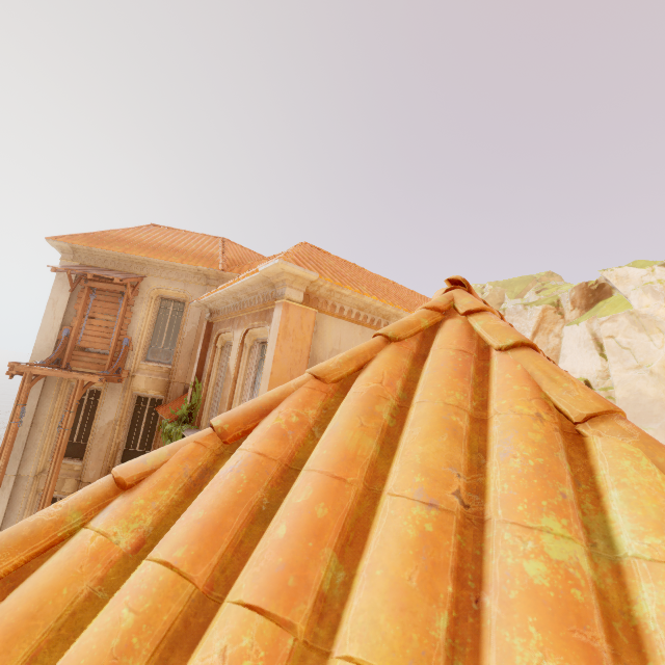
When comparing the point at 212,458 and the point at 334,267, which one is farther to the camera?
the point at 334,267

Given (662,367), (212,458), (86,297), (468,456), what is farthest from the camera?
(662,367)

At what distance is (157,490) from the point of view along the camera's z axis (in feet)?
3.27

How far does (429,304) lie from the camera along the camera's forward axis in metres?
1.81

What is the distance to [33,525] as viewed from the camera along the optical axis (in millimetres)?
919

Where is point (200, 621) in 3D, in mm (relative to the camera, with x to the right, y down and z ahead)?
(-288, 628, 722)

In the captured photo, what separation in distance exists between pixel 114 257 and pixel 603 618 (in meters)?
15.3

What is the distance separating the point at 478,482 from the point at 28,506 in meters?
16.1

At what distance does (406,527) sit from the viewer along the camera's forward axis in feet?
2.59

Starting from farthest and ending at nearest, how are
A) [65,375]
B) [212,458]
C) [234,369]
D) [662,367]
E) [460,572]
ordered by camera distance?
[662,367] > [65,375] > [234,369] > [212,458] > [460,572]

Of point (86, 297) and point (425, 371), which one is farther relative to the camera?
point (86, 297)

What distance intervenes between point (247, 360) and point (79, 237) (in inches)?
387

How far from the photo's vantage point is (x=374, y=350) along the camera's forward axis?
5.04 feet

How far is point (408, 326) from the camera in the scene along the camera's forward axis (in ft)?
5.44

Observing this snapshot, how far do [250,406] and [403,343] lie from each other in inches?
29.6

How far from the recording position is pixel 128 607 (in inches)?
28.3

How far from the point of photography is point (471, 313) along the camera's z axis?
1697 millimetres

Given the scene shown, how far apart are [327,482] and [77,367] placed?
1458cm

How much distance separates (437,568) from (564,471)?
449mm

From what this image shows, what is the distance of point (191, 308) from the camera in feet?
42.7

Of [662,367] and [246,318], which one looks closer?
[246,318]

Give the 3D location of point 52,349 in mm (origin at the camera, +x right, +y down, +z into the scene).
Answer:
(-10172, 623, 12078)

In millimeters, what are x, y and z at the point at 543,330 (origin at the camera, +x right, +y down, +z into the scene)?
(12441, -92, 19562)
